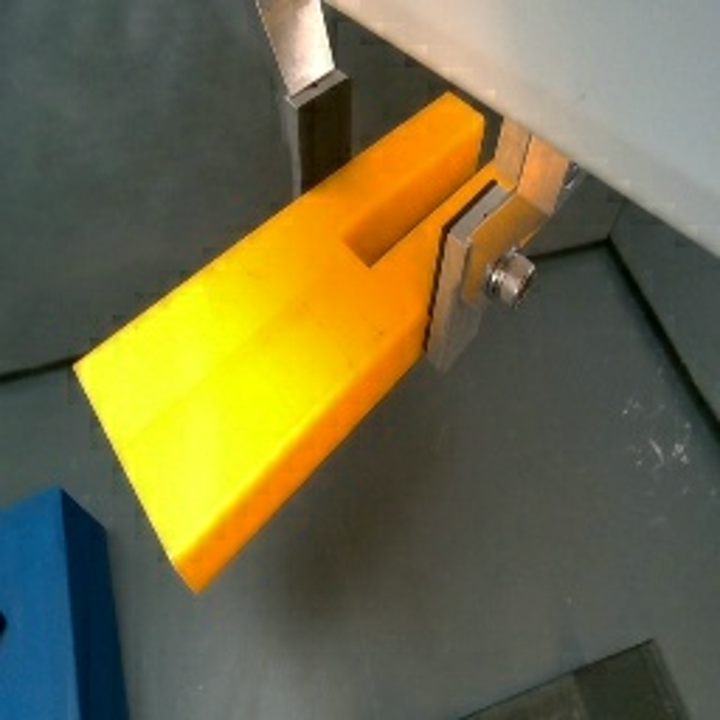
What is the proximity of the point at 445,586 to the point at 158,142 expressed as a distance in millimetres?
269

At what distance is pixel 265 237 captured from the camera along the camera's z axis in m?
0.137

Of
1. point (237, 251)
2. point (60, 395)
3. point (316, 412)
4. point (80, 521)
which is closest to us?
point (316, 412)

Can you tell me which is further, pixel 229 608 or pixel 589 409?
pixel 589 409

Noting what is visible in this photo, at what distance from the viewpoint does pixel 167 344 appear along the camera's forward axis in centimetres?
11.7

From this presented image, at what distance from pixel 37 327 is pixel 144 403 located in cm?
23.8

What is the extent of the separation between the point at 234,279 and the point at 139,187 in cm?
19.8

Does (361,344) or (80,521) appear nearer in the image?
(361,344)

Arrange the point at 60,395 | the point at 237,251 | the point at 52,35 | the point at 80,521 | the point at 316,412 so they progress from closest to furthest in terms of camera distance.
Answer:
1. the point at 316,412
2. the point at 237,251
3. the point at 80,521
4. the point at 52,35
5. the point at 60,395

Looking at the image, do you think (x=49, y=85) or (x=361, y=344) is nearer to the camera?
(x=361, y=344)

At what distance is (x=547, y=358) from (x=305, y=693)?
8.87 inches

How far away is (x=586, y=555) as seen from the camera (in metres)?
0.254

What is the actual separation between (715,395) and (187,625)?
344mm

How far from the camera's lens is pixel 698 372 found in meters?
0.295

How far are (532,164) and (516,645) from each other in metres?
0.203

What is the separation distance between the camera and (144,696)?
0.723ft

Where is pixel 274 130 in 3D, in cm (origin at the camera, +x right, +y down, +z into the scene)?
(-5.1, -11.6, 29.1)

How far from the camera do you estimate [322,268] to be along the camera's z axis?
0.132 m

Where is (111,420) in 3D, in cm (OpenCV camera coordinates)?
(-5.9, 1.1, 10.7)

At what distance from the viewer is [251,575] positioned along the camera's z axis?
246 millimetres

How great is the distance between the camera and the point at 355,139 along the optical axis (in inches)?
11.88

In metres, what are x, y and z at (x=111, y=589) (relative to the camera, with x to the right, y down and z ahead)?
(-0.132, 0.093, 0.239)

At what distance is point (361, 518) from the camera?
10.27 inches
